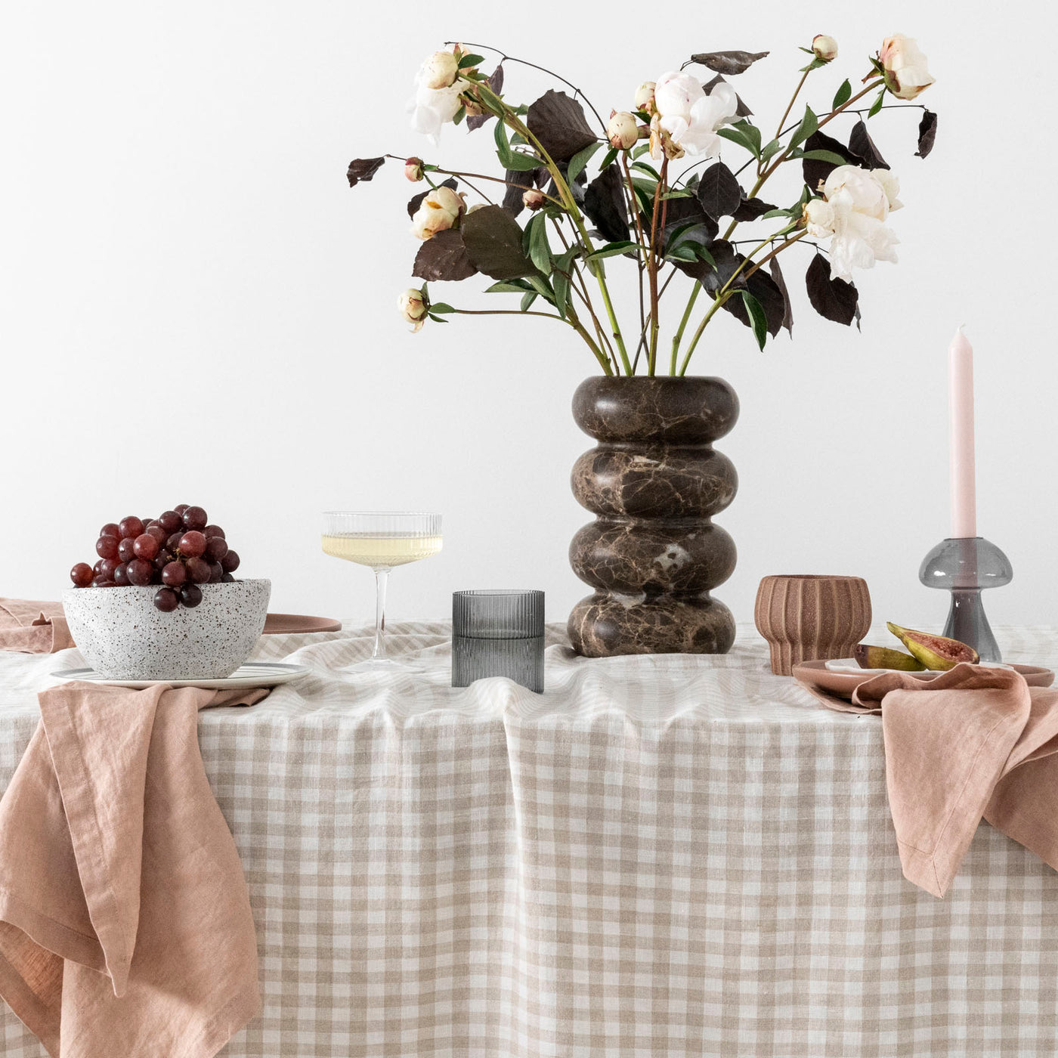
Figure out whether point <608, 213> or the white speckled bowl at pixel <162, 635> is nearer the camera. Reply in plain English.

Pretty sure it's the white speckled bowl at pixel <162, 635>.

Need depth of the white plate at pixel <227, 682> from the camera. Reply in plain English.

It's 1.38 metres away.

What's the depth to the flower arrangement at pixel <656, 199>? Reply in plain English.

That's 1.57 metres.

